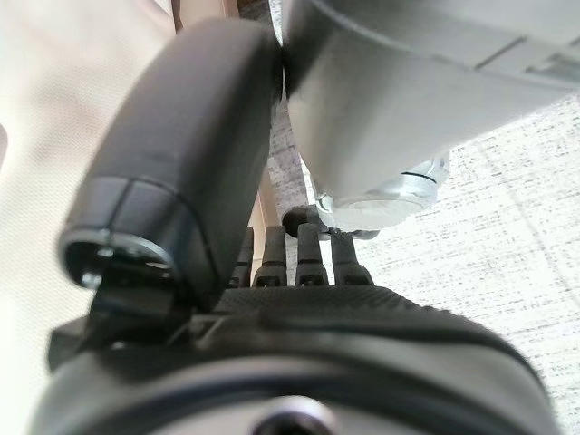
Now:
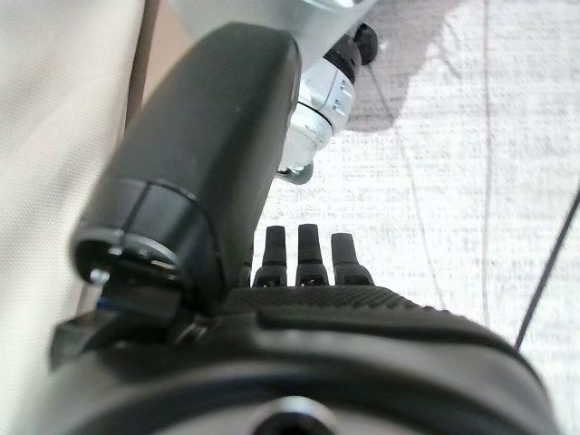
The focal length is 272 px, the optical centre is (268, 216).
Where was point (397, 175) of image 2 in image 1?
[478, 200]
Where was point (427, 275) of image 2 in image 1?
[553, 300]
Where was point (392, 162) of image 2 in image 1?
[468, 188]
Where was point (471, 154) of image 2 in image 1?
[557, 153]
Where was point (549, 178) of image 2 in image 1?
out of view
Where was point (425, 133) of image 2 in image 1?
[494, 147]
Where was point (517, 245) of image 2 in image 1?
out of view
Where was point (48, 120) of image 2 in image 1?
hidden
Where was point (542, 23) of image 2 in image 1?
out of view
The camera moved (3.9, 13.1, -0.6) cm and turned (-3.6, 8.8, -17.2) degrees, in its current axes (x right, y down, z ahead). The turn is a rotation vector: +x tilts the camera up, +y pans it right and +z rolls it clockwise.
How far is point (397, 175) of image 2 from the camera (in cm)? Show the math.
Match in image 1: (478, 200)
Lens distortion: small
Corrected for the turn = (478, 200) rotated by (3.6, -8.8, 17.2) degrees = (417, 236)
Parallax in y = 236 - 175 = 61 px
Pixels from centre = 236 - 216 = 20 px
Depth = (focal length × move down - pixels from centre × move ahead) / parallax = (272 × 13.1 - 20 × (-0.6)) / 61 = (3563.2 - (-12)) / 61 = 3575.2 / 61 = 58.6 cm
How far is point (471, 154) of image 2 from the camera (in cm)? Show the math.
Match in image 1: (557, 153)
Lens distortion: small
Corrected for the turn = (557, 153) rotated by (3.6, -8.8, 17.2) degrees = (489, 217)
Parallax in y = 217 - 154 = 63 px
Pixels from centre = 217 - 216 = 1 px
Depth = (focal length × move down - pixels from centre × move ahead) / parallax = (272 × 13.1 - 1 × (-0.6)) / 63 = (3563.2 - (-0.6)) / 63 = 3563.8 / 63 = 56.6 cm
